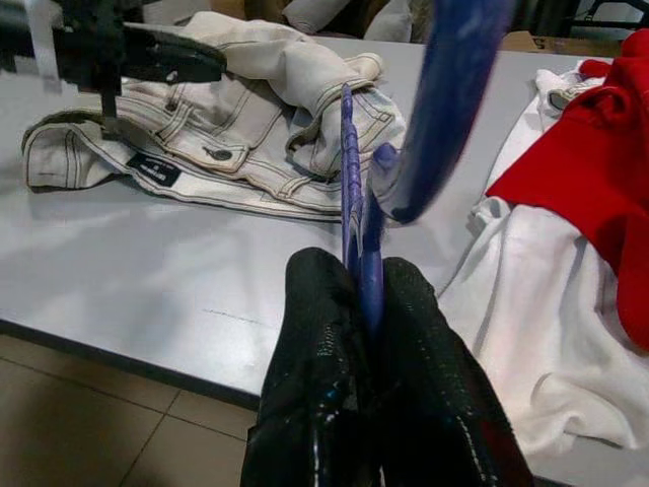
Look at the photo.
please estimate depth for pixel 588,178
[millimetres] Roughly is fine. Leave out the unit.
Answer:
240
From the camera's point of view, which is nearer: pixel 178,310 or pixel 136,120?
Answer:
pixel 178,310
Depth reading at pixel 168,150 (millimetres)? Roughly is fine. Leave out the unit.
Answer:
328
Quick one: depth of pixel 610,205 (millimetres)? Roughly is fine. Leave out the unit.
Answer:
217
